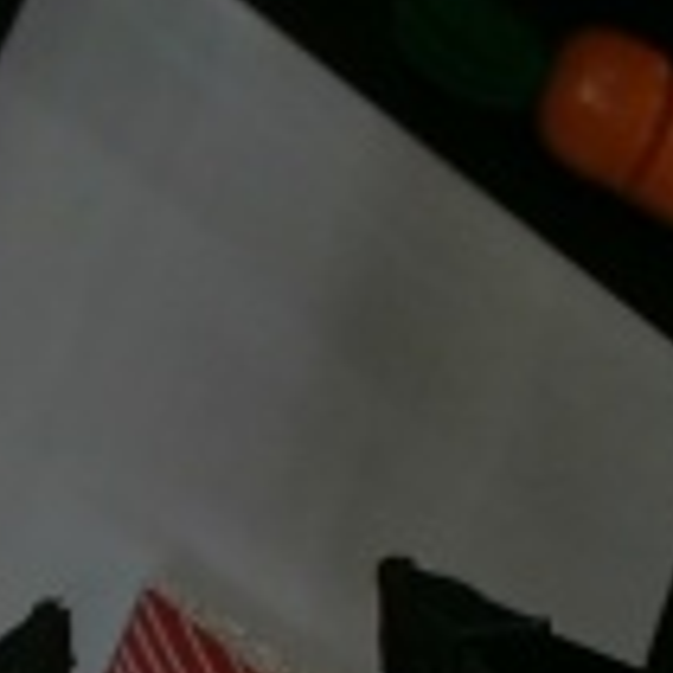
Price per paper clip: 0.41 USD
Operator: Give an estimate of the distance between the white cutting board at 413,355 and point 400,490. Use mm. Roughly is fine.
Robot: It's about 33 mm.
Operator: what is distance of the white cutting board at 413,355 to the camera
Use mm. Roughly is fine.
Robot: Estimated at 330 mm.
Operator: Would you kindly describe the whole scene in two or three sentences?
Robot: The photo is a dim, blurry view of a large pale, flat surface with a dark area beyond its edge. A shiny orange object with a green part sits at the upper right, and a red item with light stripes is partly visible at the bottom. Dark gripper parts show along the lower edge.
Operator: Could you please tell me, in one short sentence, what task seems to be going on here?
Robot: A robot or hand-held gripper seems to be moving over a tabletop, perhaps to pick up or place an item.
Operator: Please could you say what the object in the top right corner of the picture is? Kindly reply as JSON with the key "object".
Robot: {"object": "a shiny orange item that looks like a toy carrot, with a green part beside it"}
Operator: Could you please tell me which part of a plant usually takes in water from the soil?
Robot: The roots usually take in water from the soil.
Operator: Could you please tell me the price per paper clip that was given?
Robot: The price given is 0.41 USD per paper clip.
